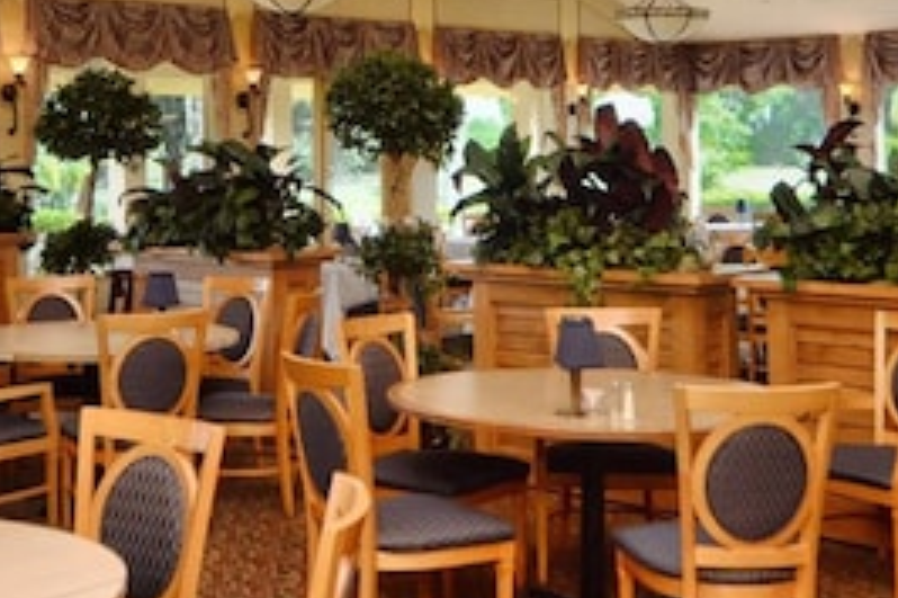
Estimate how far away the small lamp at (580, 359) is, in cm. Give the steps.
Opposite edges: (578, 315), (578, 414)
True span ≈ 28.3 cm
Apparent span = 414 - 315 = 99 px
Focal length ≈ 1420 px
Distance from the camera = focal length × true span / apparent span = 1420 × 28.3 / 99 = 405.9 cm
